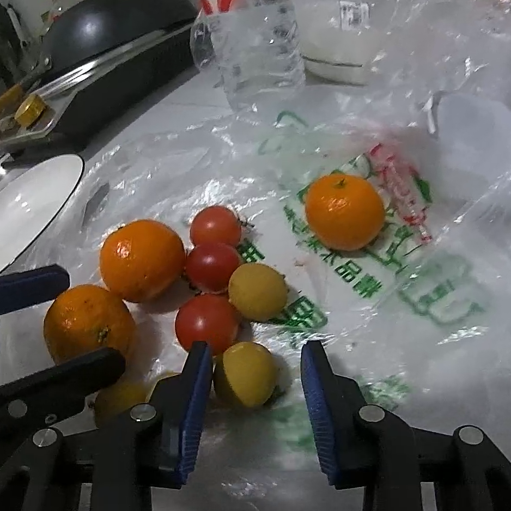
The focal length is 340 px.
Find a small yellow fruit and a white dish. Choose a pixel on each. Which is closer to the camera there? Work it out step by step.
Small yellow fruit: pixel (259, 290), depth ≈ 14.0 cm
White dish: pixel (13, 218), depth ≈ 28.3 cm
Depths: 14.0 < 28.3
Closer to the camera: small yellow fruit
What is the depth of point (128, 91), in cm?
39.1
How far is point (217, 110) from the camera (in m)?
0.335
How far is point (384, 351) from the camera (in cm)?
12.9
